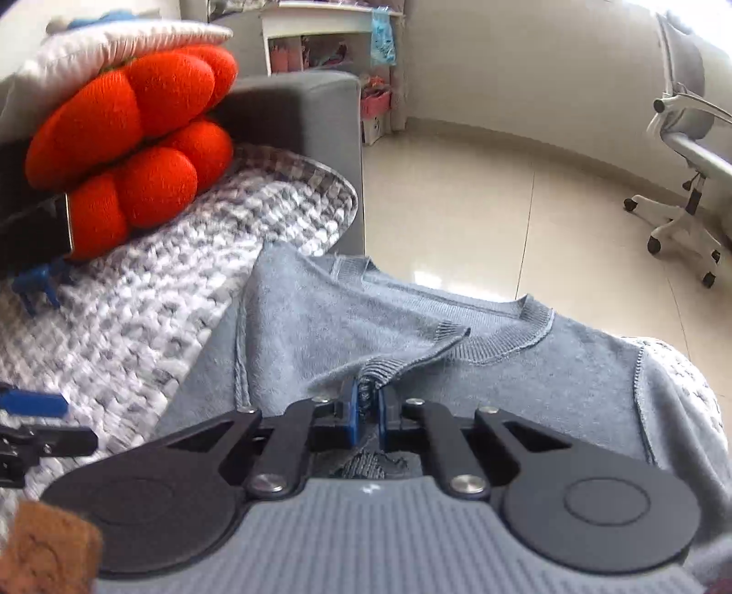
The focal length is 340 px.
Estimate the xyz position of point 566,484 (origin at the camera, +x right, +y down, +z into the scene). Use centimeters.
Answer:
(3.8, 3.4, 4.9)

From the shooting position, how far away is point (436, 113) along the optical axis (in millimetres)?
1721

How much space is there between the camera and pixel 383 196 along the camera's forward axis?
127.2 cm

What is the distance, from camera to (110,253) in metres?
0.35

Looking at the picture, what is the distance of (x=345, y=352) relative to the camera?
0.22 m

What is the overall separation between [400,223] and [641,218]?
117.3 cm

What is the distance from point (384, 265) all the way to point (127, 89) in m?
0.79

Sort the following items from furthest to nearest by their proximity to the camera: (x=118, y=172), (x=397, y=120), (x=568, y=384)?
(x=397, y=120), (x=118, y=172), (x=568, y=384)

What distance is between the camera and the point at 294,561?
37 millimetres

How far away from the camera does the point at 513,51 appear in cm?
127.9

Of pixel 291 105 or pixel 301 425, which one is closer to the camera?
pixel 301 425

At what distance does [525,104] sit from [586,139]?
1.263 ft

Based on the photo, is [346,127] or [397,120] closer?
[346,127]

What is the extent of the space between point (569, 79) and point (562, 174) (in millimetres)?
542

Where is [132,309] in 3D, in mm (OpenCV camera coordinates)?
(-219, 6, 263)

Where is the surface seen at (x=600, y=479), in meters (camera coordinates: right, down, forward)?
(0.045, 0.034, 0.048)

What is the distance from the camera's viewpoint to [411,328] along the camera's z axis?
23.9 cm

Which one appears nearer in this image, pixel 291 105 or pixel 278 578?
pixel 278 578

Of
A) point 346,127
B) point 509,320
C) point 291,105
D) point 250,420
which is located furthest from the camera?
point 346,127

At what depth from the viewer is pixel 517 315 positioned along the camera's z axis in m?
0.27

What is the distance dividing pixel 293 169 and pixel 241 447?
49.6 centimetres

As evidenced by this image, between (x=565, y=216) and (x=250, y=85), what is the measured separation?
3.938 feet

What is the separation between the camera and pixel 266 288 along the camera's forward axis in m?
0.25
